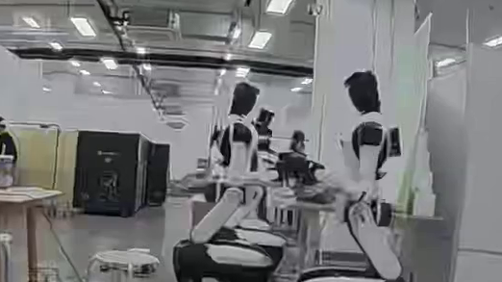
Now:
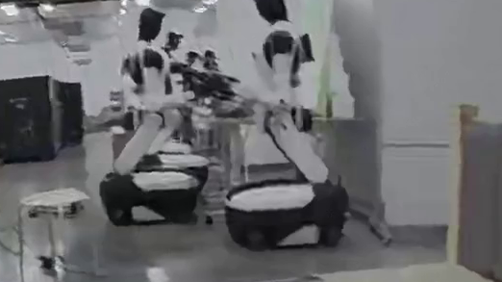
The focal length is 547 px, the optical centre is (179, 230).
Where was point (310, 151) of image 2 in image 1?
[385, 246]
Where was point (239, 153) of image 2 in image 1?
[315, 239]
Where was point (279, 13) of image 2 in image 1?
[371, 104]
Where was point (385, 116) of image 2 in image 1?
[463, 219]
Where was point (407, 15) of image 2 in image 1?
[497, 119]
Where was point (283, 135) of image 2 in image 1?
[360, 226]
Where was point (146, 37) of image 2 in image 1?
[238, 111]
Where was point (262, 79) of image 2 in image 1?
[347, 168]
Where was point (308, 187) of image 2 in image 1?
out of view
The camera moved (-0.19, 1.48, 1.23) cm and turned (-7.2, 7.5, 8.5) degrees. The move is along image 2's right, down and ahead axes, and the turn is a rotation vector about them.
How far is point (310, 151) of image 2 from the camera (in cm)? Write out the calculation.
Same point in image 1: (385, 246)
Lens distortion: too large to triangulate
Depth by eye ≈ 312.9 cm
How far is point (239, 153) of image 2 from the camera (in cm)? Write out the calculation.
Same point in image 1: (315, 239)
Lens distortion: small
With the camera's turn undone = (315, 239) rotated by (7.2, -7.5, -8.5) degrees = (237, 156)
Disparity in y = 156 - 153 = 3 px, too small to triangulate
Depth by eye ≈ 400.5 cm
